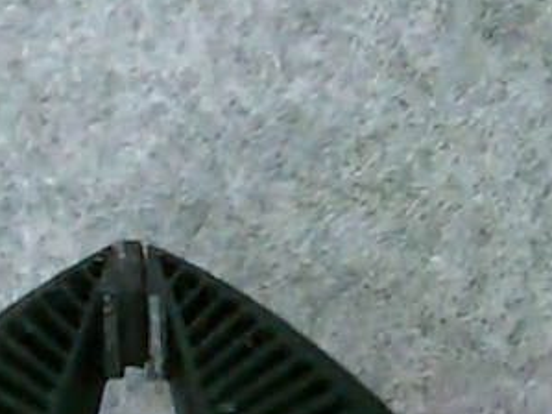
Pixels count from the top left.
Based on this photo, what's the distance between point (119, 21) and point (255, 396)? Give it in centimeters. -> 5.8 centimeters
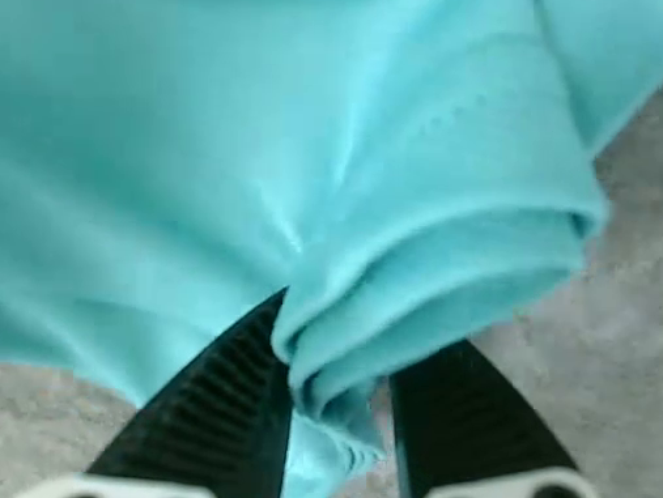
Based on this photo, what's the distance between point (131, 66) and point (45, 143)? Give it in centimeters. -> 3.0 centimeters
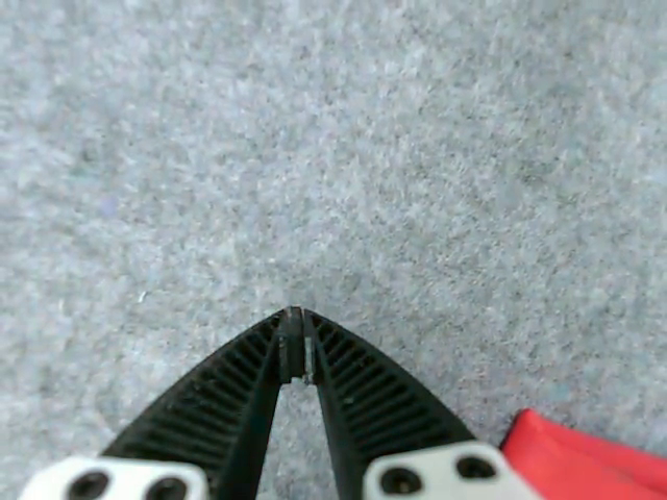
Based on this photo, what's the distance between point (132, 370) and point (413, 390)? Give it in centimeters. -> 7.5 centimeters
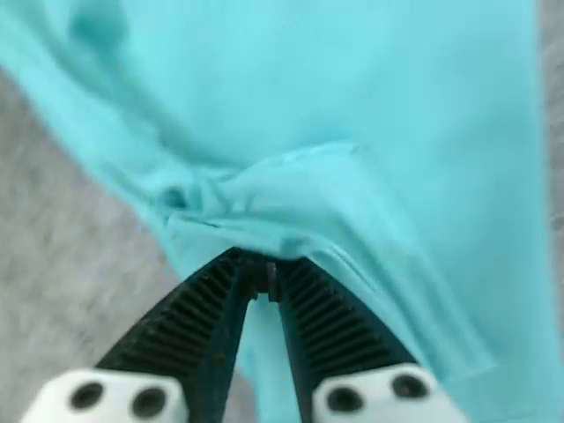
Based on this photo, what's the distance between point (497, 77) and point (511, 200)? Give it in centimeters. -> 4.2 centimeters
